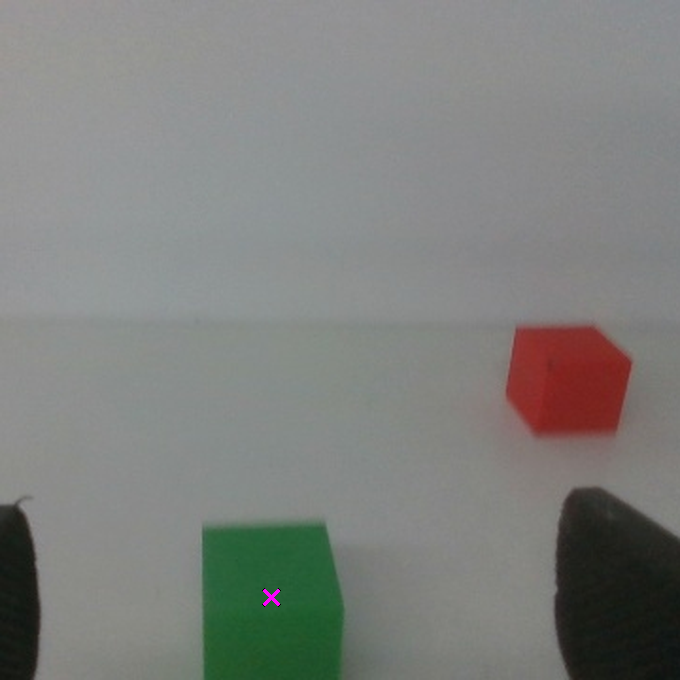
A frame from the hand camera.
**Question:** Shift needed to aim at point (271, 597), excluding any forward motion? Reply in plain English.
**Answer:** In its own frame, the gripper should go toward point (271, 597) by 0.4 cm left and 12.8 cm down.

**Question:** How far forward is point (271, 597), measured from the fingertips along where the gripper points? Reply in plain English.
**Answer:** Along the tool axis, point (271, 597) sits beyond the tool tip by 15.0 cm.

